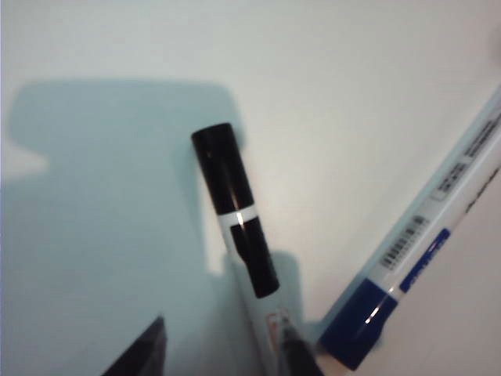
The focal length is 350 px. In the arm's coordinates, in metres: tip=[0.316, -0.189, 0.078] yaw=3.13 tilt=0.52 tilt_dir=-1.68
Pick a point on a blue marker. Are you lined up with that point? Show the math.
Blue marker: pixel (415, 262)
Where the gripper would land: (226, 286)
Error right in the picture ≈ 0.070 m
Error up in the picture ≈ 0.012 m
Picture right, in the arm's axes = (cos(yaw), sin(yaw)) = (cos(3.13), sin(3.13)) = (-1.000, 0.012)
Picture up, in the arm's axes = (-sin(yaw), cos(yaw)) = (-0.012, -1.000)
Move = error right × picture right + error up × picture up = 0.070 × (-1.000, 0.012) + 0.012 × (-0.012, -1.000) = (-0.070, -0.011) m
Target = tip + move = (0.316, -0.189) + (-0.070, -0.011) = (0.246, -0.200) m
Length of the move = √((-0.070)² + (-0.011)²) = 0.071 m
Lined up (within 0.02 m)? 0.071 ≥ 0.02, so no
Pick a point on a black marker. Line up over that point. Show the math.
Black marker: pixel (236, 210)
Where the gripper would land: (226, 286)
Error right in the picture ≈ 0.003 m
Error up in the picture ≈ 0.030 m
Picture right, in the arm's axes = (cos(yaw), sin(yaw)) = (cos(3.13), sin(3.13)) = (-1.000, 0.012)
Picture up, in the arm's axes = (-sin(yaw), cos(yaw)) = (-0.012, -1.000)
Move = error right × picture right + error up × picture up = 0.003 × (-1.000, 0.012) + 0.030 × (-0.012, -1.000) = (-0.003, -0.030) m
Target = tip + move = (0.316, -0.189) + (-0.003, -0.030) = (0.313, -0.219) m
Length of the move = √((-0.003)² + (-0.030)²) = 0.030 m
Already lined up (within 0.02 m)? 0.030 ≥ 0.02, so no
